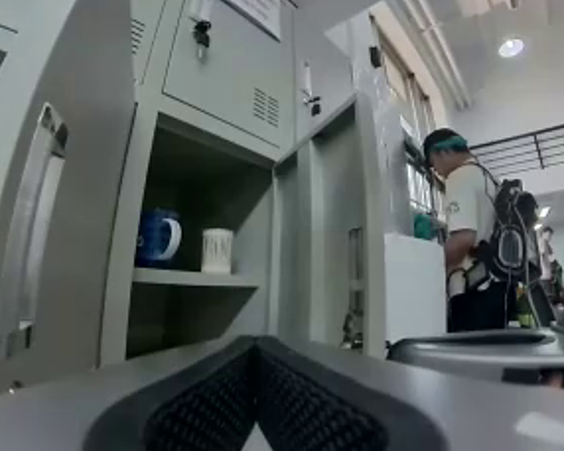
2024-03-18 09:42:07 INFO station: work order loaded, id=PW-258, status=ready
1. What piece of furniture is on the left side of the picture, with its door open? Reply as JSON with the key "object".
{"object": "locker"}
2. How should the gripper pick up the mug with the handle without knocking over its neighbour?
Approach slowly from the front, grip it gently by the handle or body, and lift it straight up before pulling it out.
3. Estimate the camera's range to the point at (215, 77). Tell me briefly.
The camera is 44.3 centimeters from the point at (215, 77).
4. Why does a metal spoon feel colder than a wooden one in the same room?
Metal conducts heat away from your hand faster than wood does, so it feels colder even at the same temperature.
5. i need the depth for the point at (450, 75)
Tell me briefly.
473.9 centimeters, roughly.
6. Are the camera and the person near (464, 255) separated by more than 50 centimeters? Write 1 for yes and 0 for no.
1
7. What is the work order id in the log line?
The work order id is PW-258.
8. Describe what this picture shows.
A gripper faces an open grey metal locker with a blue mug and a white cup on its shelf, while a person wearing a backpack and a cap stands off to the right.
